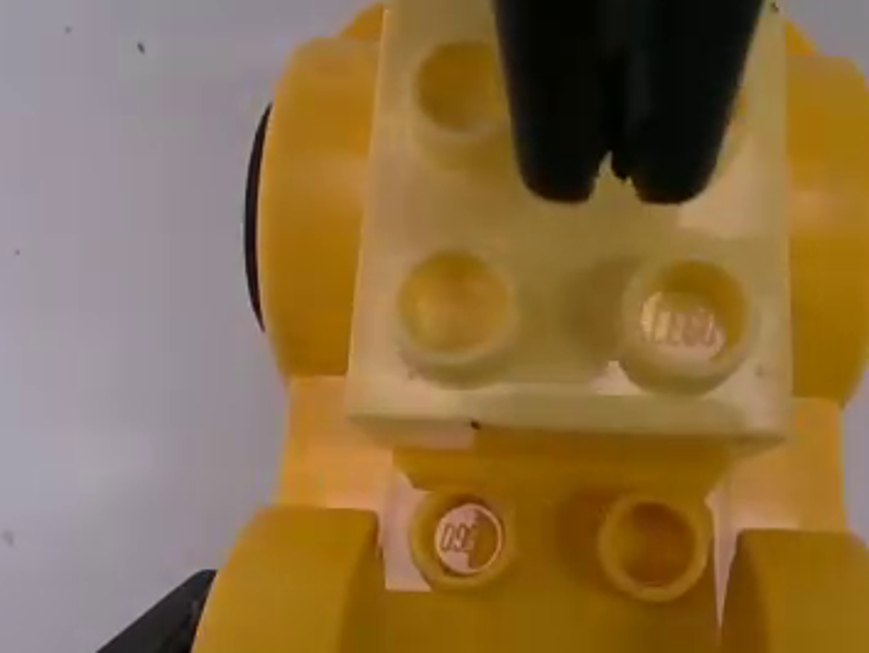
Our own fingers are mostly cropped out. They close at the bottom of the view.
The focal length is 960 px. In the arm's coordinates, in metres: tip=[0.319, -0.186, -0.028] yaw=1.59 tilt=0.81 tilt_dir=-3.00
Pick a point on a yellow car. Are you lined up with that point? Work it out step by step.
Yellow car: pixel (548, 644)
Going straight down, the gripper lands at: (548, 629)
Offset right in the image ≈ 0.003 m
Offset up in the image ≈ -0.001 m
Image right, in the arm's axes = (cos(yaw), sin(yaw)) = (cos(1.59), sin(1.59)) = (-0.019, 1.000)
Image up, in the arm's axes = (-sin(yaw), cos(yaw)) = (-1.000, -0.019)
Move = offset right × image right + offset up × image up = 0.003 × (-0.019, 1.000) + (-0.001) × (-1.000, -0.019) = (0.001, 0.003) m
Goal = tip + move = (0.319, -0.186) + (0.001, 0.003) = (0.320, -0.183) m
Distance to move = √(0.001² + 0.003²) = 0.003 m
Lined up (within 0.02 m)? 0.003 < 0.02, so yes
